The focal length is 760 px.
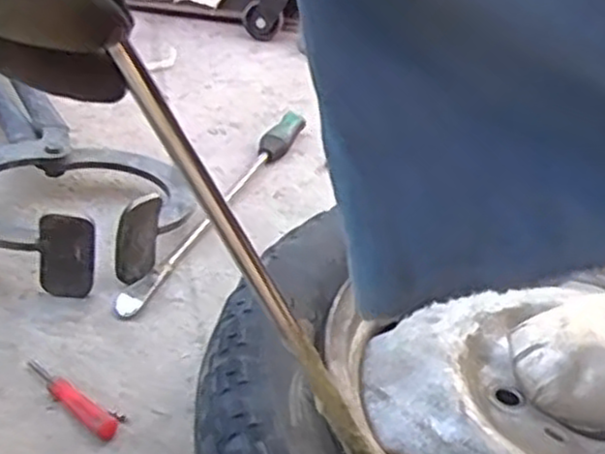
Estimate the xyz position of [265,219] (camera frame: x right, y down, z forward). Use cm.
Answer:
(-3.5, -0.7, 72.7)

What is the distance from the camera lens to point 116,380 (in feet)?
1.672

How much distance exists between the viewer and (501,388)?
46.7cm

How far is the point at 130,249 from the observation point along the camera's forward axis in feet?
1.943

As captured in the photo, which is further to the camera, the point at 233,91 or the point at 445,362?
the point at 233,91

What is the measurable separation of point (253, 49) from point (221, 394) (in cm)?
78.7

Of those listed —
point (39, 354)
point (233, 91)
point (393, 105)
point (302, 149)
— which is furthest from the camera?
point (233, 91)

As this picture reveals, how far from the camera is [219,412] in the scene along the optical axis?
0.399m

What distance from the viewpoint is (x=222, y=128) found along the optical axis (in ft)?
2.885

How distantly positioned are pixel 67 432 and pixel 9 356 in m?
0.087

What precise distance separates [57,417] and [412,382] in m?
0.225

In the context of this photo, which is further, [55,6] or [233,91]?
[233,91]

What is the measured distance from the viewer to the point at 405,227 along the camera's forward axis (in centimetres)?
33.5

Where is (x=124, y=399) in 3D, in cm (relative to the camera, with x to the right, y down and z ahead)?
(-11.8, 11.4, 49.6)

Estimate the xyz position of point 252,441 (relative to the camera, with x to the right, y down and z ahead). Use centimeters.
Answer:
(-2.5, 10.8, 37.8)

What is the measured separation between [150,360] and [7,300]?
0.133m

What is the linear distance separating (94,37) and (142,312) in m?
0.380

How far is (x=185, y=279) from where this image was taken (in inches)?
24.25

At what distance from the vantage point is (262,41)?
1.139 meters

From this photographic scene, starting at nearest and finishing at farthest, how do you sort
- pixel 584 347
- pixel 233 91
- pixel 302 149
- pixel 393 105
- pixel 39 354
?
pixel 393 105 → pixel 584 347 → pixel 39 354 → pixel 302 149 → pixel 233 91

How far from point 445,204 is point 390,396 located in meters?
0.157

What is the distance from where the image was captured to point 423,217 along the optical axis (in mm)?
335

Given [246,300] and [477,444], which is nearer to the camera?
[477,444]
